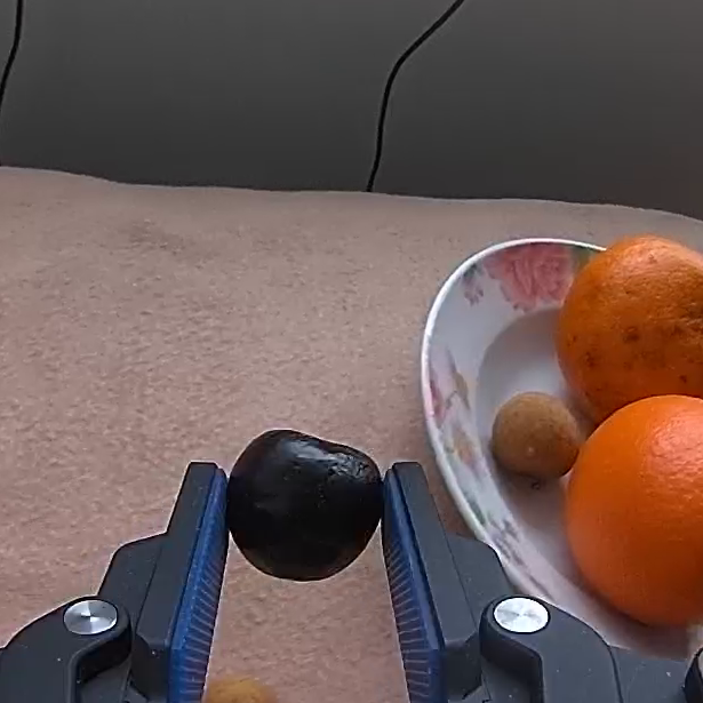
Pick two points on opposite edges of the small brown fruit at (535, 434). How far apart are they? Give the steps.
True span ≈ 2.8 cm
Endpoints: (516, 478), (553, 395)
Apparent span = √((553 - 516)² + (478 - 395)²) = 91 px
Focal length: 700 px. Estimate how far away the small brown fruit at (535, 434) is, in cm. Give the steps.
Distance from the camera = focal length · true span / apparent span = 700 · 2.8 / 91 = 21.5 cm
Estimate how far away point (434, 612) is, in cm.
7.9
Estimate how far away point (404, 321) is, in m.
0.261
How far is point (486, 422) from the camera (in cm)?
21.8
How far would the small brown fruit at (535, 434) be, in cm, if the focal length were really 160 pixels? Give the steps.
Distance from the camera = focal length · true span / apparent span = 160 · 2.8 / 91 = 4.9 cm
